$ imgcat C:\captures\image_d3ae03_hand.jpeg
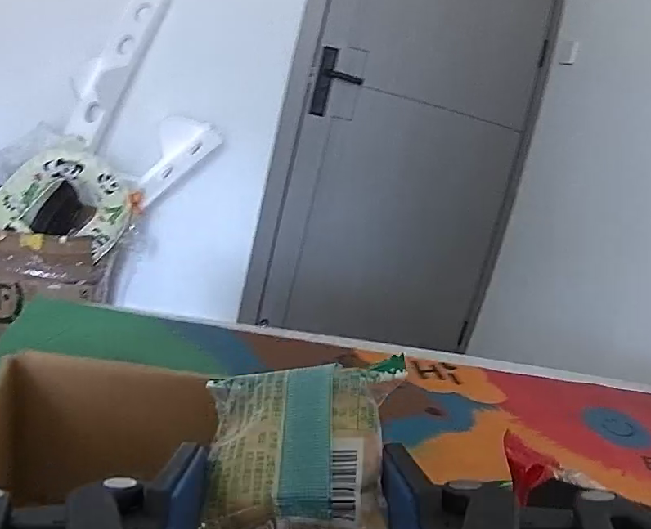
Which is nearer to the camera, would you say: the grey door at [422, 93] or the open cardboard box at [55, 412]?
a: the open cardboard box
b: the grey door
a: the open cardboard box
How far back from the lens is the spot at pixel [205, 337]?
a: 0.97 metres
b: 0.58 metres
b: 0.58 metres
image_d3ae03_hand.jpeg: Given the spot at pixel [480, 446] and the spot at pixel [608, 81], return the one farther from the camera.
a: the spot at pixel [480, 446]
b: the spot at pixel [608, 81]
b: the spot at pixel [608, 81]
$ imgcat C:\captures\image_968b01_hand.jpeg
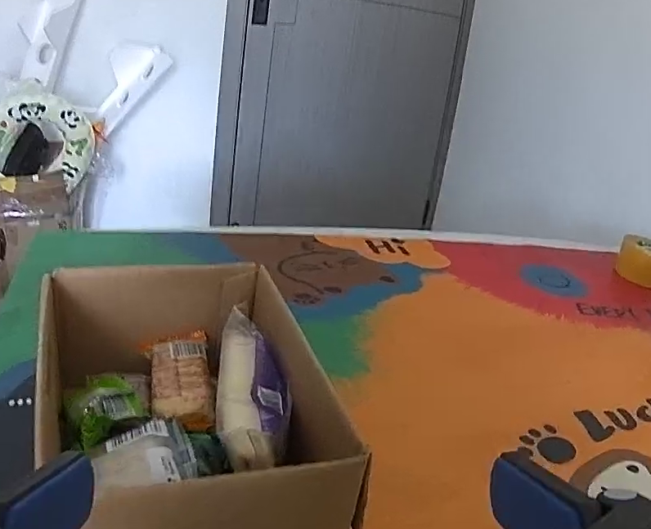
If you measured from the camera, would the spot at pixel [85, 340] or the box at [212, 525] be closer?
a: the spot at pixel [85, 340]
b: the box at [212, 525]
b: the box at [212, 525]
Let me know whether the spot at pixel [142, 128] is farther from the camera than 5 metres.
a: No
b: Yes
a: No
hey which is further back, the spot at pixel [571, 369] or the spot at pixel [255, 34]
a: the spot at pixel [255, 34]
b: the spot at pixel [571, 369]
a: the spot at pixel [255, 34]
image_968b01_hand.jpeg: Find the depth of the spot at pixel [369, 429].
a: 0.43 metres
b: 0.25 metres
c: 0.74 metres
a: 0.43 metres
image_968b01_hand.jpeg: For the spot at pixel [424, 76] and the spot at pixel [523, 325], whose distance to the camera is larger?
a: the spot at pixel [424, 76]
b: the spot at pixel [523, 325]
a: the spot at pixel [424, 76]
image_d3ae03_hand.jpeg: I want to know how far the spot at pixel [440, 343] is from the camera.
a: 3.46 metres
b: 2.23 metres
b: 2.23 metres
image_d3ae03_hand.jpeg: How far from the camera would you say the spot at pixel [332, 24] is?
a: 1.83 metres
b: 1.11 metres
a: 1.83 metres
